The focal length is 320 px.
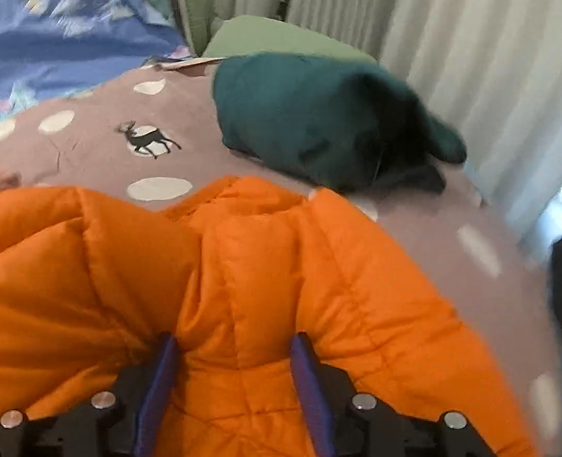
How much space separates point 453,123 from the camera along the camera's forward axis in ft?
2.73

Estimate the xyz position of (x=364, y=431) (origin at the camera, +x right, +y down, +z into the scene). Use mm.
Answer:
(23, 50, 67)

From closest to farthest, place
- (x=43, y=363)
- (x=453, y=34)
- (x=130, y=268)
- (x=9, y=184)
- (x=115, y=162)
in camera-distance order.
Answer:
(x=43, y=363) → (x=130, y=268) → (x=9, y=184) → (x=115, y=162) → (x=453, y=34)

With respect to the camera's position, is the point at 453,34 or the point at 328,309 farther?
the point at 453,34

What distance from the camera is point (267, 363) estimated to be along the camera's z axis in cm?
11.3

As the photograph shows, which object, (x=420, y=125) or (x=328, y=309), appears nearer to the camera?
(x=328, y=309)

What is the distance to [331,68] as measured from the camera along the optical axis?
0.28m

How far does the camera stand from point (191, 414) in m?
0.09

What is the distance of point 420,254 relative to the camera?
27.7cm

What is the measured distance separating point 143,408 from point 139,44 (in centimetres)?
101.4

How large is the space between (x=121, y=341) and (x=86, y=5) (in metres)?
1.00

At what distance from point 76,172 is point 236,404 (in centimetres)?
41.0

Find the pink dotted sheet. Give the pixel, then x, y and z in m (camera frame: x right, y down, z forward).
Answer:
(107, 134), at (-0.262, -0.155, 0.429)

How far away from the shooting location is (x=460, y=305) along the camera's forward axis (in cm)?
24.2

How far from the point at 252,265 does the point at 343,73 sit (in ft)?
0.75

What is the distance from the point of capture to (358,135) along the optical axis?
0.27 m

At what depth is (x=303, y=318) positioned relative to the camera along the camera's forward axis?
0.389ft

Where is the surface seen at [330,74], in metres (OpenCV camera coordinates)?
(0.051, -0.147, 0.278)
